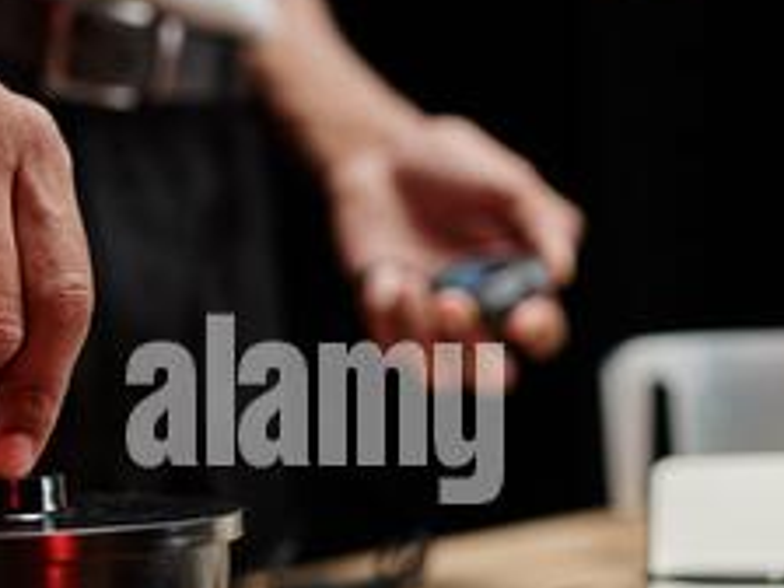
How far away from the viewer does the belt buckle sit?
36.3 inches
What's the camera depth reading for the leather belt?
35.8 inches
